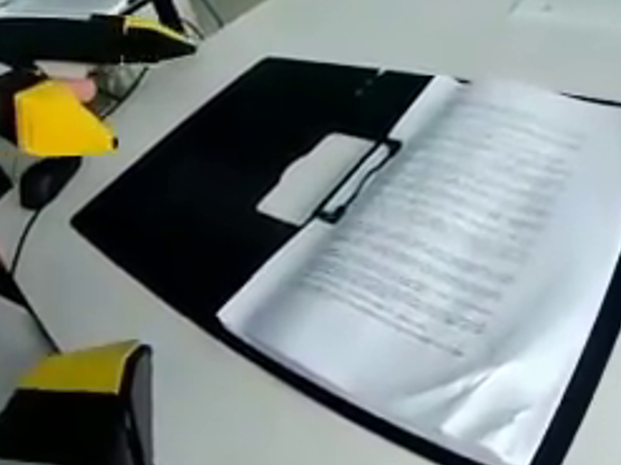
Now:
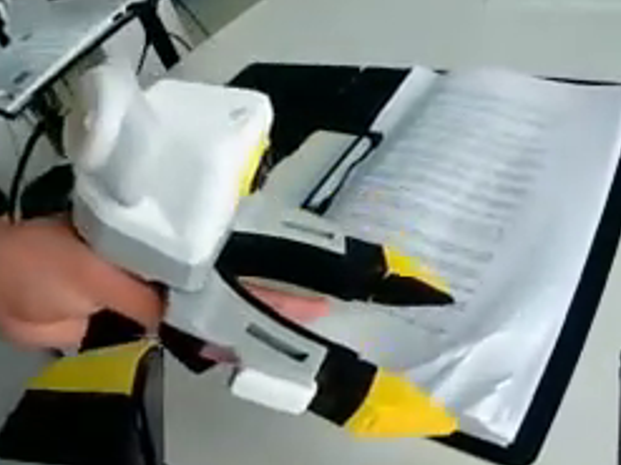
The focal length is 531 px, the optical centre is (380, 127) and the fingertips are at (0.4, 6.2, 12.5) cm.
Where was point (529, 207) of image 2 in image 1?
[551, 230]
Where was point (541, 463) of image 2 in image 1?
out of view
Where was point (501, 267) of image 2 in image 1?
[521, 291]
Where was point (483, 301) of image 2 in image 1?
[502, 325]
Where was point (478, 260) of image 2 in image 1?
[498, 281]
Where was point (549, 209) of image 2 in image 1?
[571, 233]
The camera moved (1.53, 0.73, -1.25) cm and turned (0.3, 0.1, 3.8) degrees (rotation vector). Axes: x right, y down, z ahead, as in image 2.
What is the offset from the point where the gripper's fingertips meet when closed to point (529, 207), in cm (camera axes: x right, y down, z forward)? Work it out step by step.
In image 1: (551, 230)
Lens distortion: too large to triangulate
Estimated depth ≈ 33.3 cm
Right of the camera ≈ 9.7 cm
Down from the camera ≈ 5.2 cm
Offset = (right, down, depth) - fingertips = (9.7, 5.2, 33.3) - (0.4, 6.2, 12.5) = (9.3, -1.0, 20.8) cm
Between the fingers? no
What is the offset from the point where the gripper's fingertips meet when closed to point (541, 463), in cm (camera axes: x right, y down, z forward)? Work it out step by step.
In image 1: out of view, so can't triangulate
Estimated depth ≈ 20.6 cm
Right of the camera ≈ 7.6 cm
Down from the camera ≈ 15.9 cm
Offset = (right, down, depth) - fingertips = (7.6, 15.9, 20.6) - (0.4, 6.2, 12.5) = (7.2, 9.7, 8.1) cm
Between the fingers? no
